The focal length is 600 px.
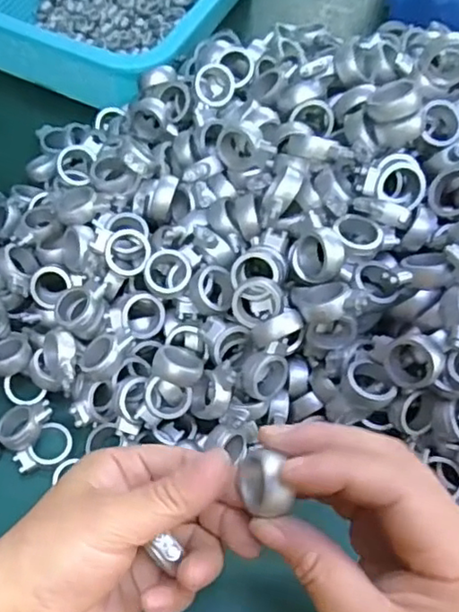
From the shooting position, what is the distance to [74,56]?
0.449m

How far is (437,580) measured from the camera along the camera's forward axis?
20.4cm

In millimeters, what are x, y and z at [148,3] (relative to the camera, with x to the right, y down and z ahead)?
(-71, -247, 536)

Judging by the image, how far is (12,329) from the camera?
0.356 m

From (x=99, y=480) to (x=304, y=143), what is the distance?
209 mm

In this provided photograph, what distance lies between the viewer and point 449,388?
0.309 m

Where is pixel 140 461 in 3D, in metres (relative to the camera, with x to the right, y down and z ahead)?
(-0.039, 0.068, 0.255)

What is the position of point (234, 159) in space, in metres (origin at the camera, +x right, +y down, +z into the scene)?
(0.001, -0.082, 0.365)

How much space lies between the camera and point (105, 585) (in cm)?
21.7

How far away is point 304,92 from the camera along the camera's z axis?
0.371 metres

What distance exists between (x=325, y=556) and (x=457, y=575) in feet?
0.143

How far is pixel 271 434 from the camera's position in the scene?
0.234 metres

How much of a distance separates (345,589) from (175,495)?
70mm

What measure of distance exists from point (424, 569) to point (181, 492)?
0.088m

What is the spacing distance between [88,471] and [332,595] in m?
0.108

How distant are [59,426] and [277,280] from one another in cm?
14.4

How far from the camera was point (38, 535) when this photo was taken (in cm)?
21.8

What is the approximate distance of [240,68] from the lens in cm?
42.0
